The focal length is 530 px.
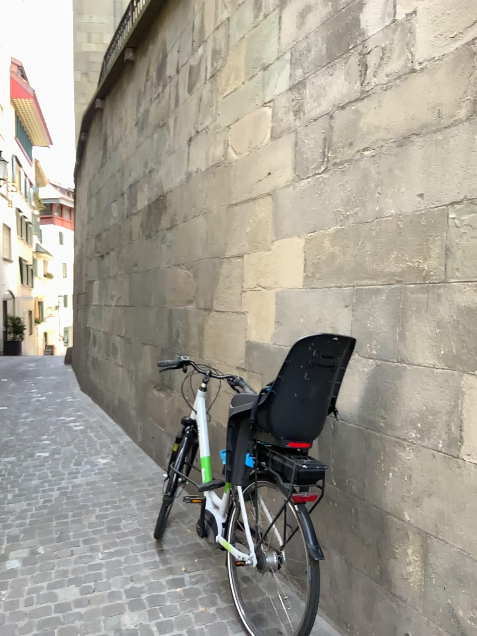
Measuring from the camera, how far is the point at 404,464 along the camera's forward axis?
199 cm

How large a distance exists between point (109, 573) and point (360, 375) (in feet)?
5.73

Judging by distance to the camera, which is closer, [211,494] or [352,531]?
[352,531]

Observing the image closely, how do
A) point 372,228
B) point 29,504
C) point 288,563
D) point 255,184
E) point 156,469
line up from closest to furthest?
point 372,228
point 288,563
point 255,184
point 29,504
point 156,469

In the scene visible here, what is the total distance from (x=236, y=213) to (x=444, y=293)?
1.73m

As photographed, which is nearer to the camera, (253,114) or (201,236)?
(253,114)

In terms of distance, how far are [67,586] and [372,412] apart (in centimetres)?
183

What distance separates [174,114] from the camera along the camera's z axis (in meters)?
4.45

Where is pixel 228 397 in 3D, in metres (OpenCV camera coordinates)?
(-0.07, 0.51, 3.36)

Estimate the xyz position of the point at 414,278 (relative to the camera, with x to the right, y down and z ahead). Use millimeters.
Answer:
(651, -141, 1979)

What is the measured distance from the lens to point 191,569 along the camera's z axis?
9.28 ft

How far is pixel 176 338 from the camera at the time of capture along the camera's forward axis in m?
4.29

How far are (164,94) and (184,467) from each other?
10.7 ft

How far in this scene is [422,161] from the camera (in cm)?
196

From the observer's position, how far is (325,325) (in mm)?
2432

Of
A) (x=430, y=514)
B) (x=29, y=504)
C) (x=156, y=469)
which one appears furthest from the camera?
(x=156, y=469)

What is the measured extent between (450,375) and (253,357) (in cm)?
141

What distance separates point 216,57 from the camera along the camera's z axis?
11.9ft

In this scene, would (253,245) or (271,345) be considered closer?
(271,345)

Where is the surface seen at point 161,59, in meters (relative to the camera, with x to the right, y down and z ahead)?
(-0.70, -2.31, 4.81)

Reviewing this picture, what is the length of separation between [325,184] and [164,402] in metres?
2.58

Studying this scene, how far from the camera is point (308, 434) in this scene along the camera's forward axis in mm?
2150

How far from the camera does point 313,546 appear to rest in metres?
2.34
